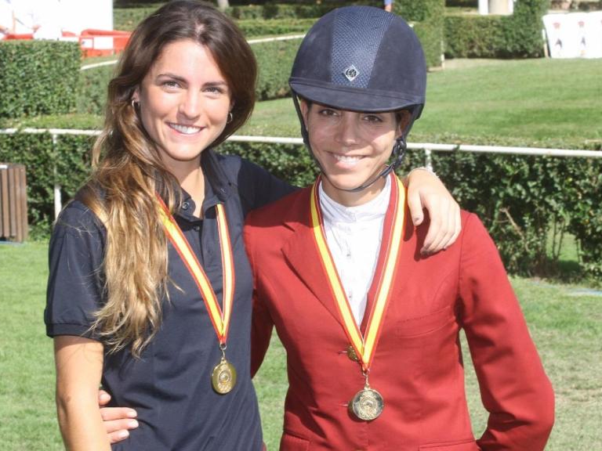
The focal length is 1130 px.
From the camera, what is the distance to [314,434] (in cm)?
277

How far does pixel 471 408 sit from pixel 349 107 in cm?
436

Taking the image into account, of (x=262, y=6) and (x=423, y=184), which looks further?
(x=262, y=6)

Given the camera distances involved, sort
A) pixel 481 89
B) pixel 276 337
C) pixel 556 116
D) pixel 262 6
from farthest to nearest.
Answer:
pixel 262 6, pixel 481 89, pixel 556 116, pixel 276 337

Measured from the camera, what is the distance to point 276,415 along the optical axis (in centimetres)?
661

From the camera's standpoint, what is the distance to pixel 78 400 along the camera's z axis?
2629mm

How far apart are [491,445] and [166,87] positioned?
121 cm

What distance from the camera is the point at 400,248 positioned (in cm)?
279

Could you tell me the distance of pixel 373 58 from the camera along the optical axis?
9.07 ft

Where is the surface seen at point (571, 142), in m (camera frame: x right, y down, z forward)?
(2.41, -0.74, 10.09)

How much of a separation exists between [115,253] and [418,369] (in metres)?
0.77

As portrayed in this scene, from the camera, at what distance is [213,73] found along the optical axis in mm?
2926

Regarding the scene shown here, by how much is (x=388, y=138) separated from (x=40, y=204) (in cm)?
1053

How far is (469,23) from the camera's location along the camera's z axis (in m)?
31.3

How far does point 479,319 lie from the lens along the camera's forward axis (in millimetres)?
2725

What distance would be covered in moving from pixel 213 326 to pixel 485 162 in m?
7.84

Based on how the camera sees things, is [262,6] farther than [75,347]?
Yes

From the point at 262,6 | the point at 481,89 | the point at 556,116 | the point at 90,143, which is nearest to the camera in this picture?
the point at 90,143

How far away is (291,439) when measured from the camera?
2.81 m

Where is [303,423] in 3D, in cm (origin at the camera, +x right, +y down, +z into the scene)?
(1, 49, 281)

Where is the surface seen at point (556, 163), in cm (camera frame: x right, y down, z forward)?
(225, -55, 998)

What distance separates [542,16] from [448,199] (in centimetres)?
2895

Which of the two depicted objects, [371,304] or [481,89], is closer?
[371,304]
